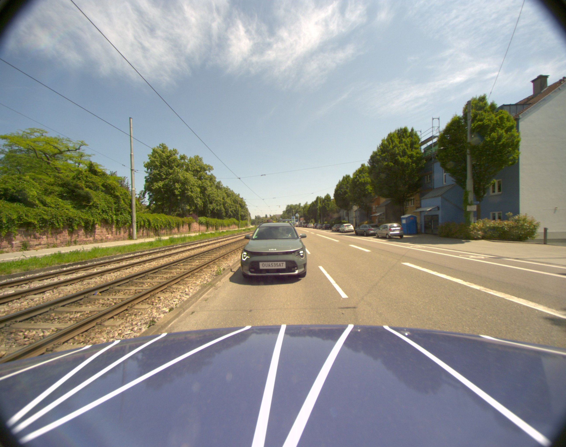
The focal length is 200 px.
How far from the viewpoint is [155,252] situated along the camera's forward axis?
12722mm

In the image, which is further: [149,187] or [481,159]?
[149,187]

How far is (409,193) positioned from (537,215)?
1105 centimetres

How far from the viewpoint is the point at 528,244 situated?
13.6 metres

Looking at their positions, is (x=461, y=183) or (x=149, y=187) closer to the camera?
(x=461, y=183)

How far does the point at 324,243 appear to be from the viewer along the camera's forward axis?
15760 mm

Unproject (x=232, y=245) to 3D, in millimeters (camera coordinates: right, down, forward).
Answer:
(-4338, 1639, 16598)

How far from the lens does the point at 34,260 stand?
906 cm

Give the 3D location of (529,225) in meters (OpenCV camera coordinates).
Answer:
(18.15, 0.01, 14.69)

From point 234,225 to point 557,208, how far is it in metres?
63.6

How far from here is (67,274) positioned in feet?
22.8

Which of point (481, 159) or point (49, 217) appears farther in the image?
point (481, 159)

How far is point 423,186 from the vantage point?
2584 cm

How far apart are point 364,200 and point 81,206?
36.1 metres

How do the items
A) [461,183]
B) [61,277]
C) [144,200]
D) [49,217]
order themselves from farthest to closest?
[144,200], [461,183], [49,217], [61,277]

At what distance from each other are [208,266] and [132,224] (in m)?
15.7

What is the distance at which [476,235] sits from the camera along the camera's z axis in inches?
586

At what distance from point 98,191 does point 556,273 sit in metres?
26.0

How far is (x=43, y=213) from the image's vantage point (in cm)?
1193

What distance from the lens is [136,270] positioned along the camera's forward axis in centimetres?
804

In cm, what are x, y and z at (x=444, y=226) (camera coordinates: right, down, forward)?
(1399, 9, 1730)

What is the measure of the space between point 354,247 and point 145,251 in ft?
42.3

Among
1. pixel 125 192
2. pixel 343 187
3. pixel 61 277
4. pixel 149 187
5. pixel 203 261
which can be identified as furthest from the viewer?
pixel 343 187
